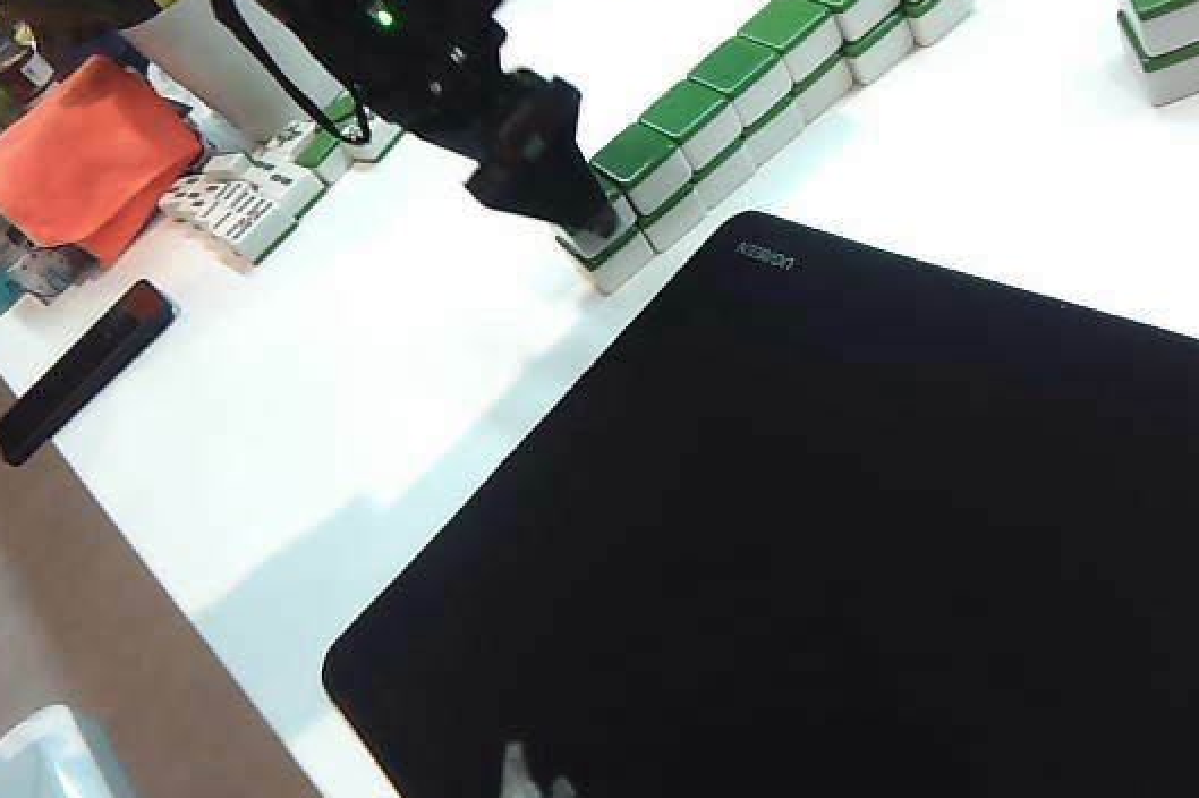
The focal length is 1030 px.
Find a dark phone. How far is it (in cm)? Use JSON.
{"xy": [89, 368], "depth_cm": 73.8}
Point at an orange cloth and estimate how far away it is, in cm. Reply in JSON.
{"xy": [84, 153], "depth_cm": 84.7}
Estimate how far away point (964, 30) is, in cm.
50.7
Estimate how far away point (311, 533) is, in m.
0.51
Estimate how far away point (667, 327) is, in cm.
47.0
